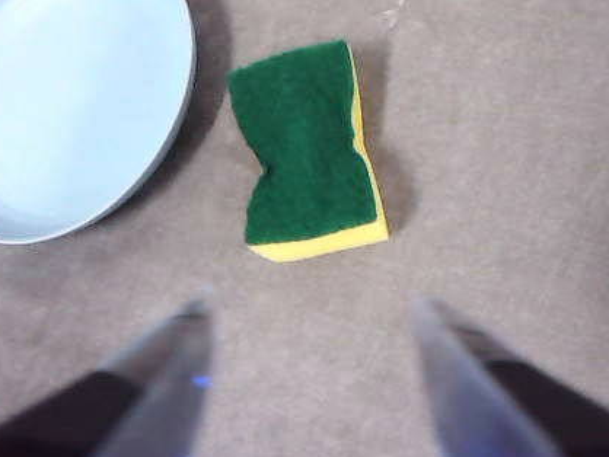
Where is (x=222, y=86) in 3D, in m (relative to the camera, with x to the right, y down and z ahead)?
(-0.049, -0.084, 0.385)

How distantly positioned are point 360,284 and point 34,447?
0.882 feet

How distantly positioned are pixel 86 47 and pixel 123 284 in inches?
6.28

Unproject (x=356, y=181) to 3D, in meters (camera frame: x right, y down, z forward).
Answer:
(0.024, -0.022, 0.309)

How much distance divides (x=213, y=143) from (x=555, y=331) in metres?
0.208

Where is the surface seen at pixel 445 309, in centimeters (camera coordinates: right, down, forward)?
(6.6, 3.8, 31.1)

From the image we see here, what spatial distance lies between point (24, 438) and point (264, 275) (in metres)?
0.285

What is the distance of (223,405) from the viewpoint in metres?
0.342

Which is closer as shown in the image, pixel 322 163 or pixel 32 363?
pixel 322 163

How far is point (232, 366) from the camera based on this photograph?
13.57 inches

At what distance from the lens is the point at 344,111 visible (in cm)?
32.1

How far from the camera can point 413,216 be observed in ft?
1.071

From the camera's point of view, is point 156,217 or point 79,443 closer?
point 79,443

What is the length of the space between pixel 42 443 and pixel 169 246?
1.018ft

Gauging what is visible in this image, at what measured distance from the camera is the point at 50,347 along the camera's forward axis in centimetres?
38.7

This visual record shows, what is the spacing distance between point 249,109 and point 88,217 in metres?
0.111

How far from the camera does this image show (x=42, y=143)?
1.367 ft

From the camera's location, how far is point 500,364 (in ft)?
0.333

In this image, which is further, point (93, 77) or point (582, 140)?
point (93, 77)

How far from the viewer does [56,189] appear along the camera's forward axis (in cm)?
40.4

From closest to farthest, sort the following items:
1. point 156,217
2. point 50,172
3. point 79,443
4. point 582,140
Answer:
point 79,443 < point 582,140 < point 156,217 < point 50,172

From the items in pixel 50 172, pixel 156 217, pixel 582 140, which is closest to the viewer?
pixel 582 140

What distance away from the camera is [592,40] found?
0.312m
